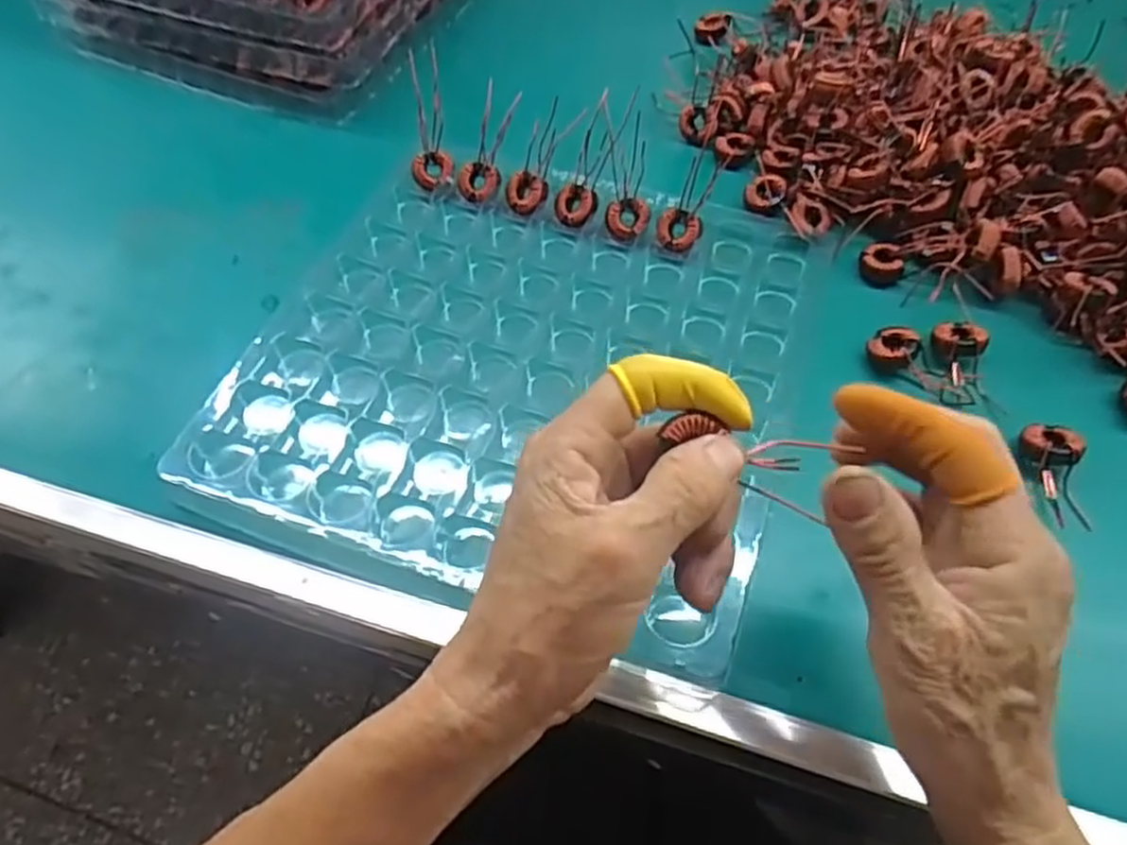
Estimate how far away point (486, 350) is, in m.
0.407
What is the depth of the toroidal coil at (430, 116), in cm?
50.4
